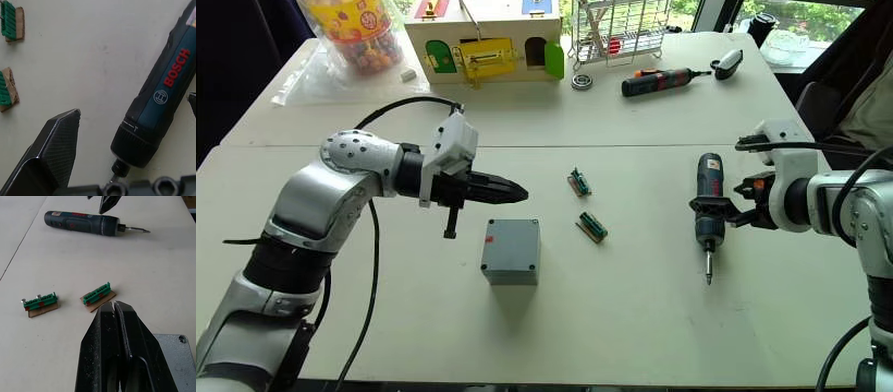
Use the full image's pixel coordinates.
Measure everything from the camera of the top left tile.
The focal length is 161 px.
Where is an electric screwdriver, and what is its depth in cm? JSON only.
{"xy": [166, 85], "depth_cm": 12.5}
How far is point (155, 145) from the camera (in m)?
0.124
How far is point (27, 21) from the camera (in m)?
0.190
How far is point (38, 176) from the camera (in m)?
0.061
